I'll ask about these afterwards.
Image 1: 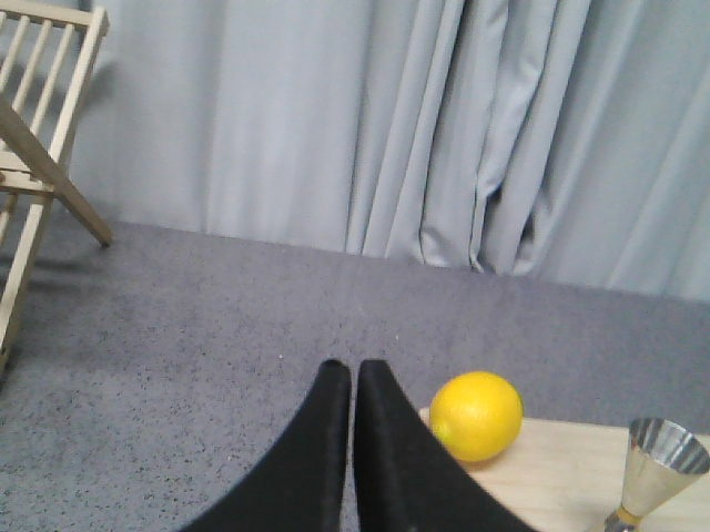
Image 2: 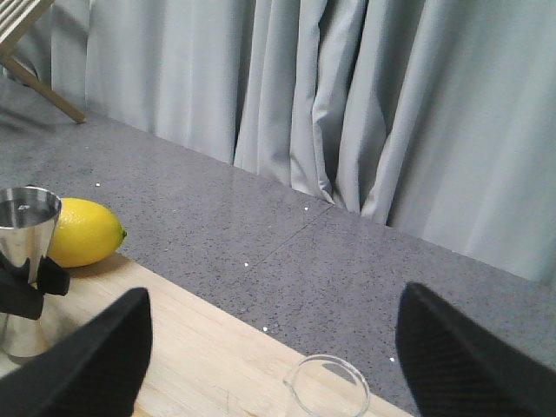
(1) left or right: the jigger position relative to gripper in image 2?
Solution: left
